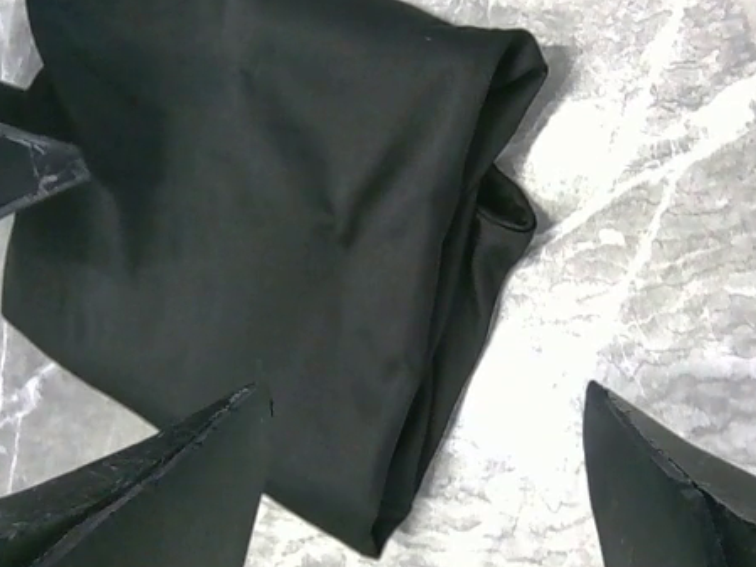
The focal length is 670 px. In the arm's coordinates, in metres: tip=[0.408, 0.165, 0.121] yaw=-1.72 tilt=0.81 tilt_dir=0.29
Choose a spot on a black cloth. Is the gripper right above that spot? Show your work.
Black cloth: pixel (297, 212)
Where the gripper would land: (555, 326)
Offset right in the image: about -0.094 m
Offset up in the image: about 0.041 m
Image right, in the arm's axes = (cos(yaw), sin(yaw)) = (cos(-1.72), sin(-1.72)) = (-0.149, -0.989)
Image up, in the arm's axes = (-sin(yaw), cos(yaw)) = (0.989, -0.149)
Move = offset right * image right + offset up * image up = -0.094 * (-0.149, -0.989) + 0.041 * (0.989, -0.149) = (0.055, 0.087) m
Goal = tip + move = (0.408, 0.165) + (0.055, 0.087) = (0.463, 0.252) m
Distance to move = sqrt(0.055^2 + 0.087^2) = 0.103 m
Lined up (within 0.02 m)? 0.103 >= 0.02, so no
